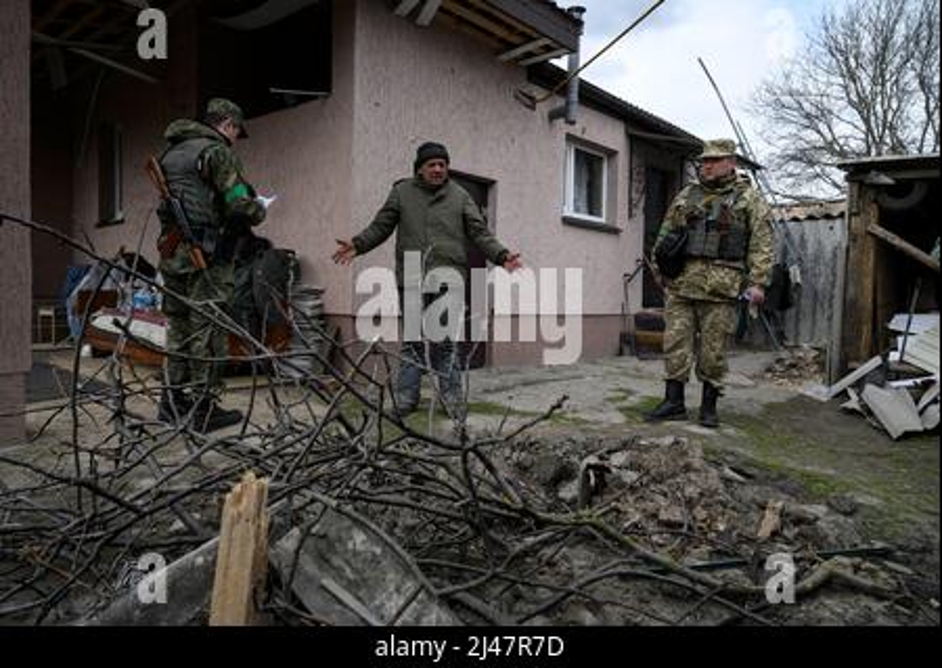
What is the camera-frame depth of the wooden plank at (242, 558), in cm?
165.4
